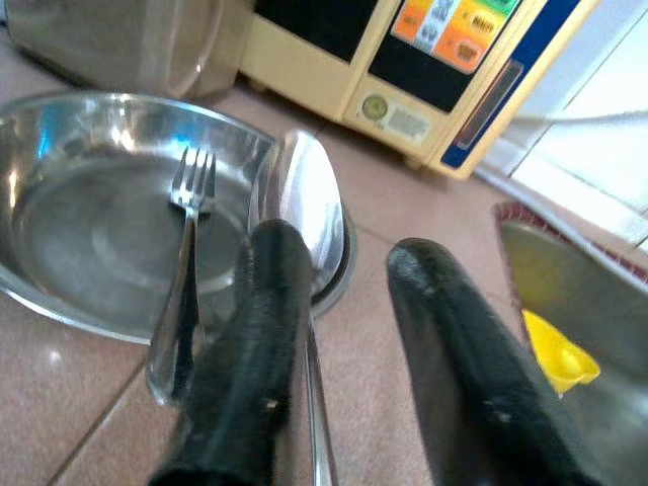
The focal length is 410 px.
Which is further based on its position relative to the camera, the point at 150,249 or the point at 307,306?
the point at 150,249

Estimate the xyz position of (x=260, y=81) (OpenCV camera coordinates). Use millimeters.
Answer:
(-51, -127, 321)

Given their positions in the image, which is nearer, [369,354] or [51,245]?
[51,245]

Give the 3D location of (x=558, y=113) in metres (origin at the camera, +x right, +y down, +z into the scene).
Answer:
(0.256, -0.141, 0.444)

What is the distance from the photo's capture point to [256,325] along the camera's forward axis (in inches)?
2.68

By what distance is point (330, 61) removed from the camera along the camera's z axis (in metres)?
0.300

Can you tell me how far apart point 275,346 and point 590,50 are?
1.619ft

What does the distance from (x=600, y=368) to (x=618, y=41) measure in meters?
0.380

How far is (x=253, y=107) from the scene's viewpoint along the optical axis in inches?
12.83

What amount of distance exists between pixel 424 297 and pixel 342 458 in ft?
0.327

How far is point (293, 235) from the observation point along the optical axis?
104mm

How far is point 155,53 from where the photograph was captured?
222 millimetres

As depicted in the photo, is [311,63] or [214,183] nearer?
[214,183]

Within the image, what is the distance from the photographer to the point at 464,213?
0.356 metres

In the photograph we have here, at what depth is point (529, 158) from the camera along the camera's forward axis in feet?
1.576

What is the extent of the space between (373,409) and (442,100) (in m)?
0.231

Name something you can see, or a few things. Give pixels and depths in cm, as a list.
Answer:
- shallow round stainless-steel bowl (91, 243): 17.4 cm

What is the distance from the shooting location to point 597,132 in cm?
45.2
